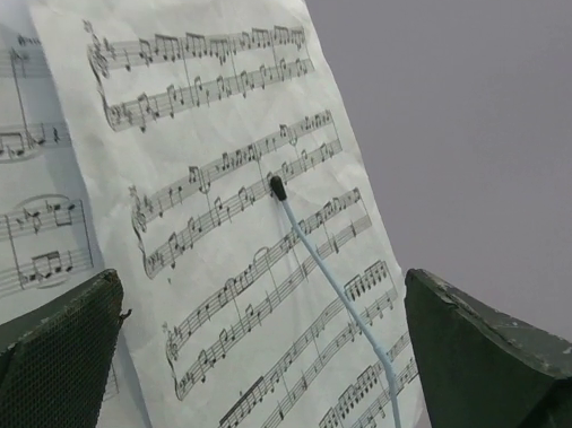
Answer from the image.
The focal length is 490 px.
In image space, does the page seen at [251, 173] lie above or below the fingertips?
Above.
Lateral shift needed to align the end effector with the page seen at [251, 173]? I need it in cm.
Left: 0.6 cm.
